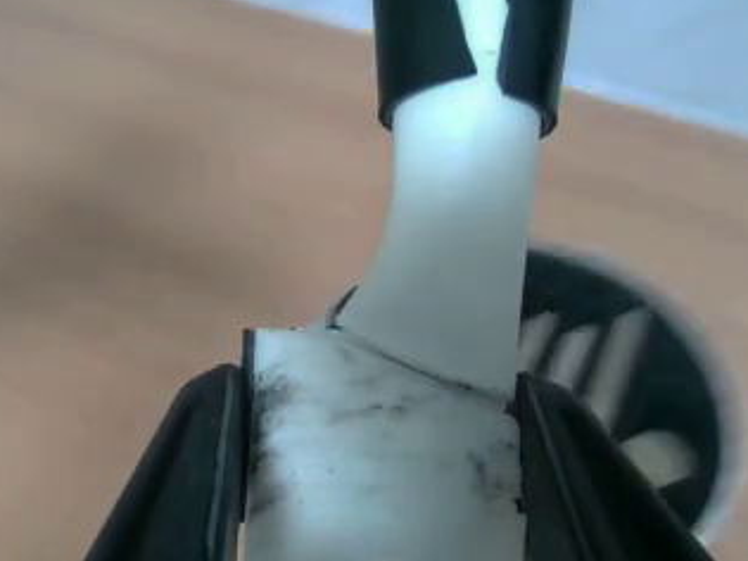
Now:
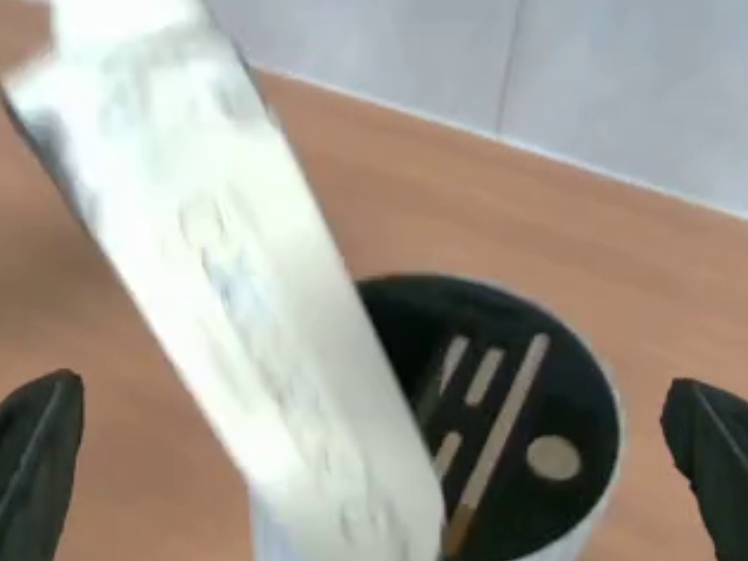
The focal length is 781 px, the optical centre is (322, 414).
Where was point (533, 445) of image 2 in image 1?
[636, 441]
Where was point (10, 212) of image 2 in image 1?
[33, 178]
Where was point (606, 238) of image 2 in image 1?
[675, 188]
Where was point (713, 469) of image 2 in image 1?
on the gripper
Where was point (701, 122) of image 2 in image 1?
out of view
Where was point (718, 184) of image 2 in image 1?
out of view
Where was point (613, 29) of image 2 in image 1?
out of view
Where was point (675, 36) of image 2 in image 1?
out of view
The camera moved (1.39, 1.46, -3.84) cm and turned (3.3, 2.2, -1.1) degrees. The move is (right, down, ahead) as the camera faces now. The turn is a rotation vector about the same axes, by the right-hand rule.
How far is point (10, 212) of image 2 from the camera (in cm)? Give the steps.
Match in image 1: (33, 178)
Lens distortion: small
Corrected for the turn = (33, 178) rotated by (-3.3, -2.2, 1.1) degrees = (7, 217)
Shift in y = 217 − 212 = 5 px, too small to triangulate
Depth ≈ 73.5 cm
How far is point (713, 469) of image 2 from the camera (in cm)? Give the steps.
Match in image 1: it moves with the camera, so can't triangulate
Depth ≈ 11.0 cm
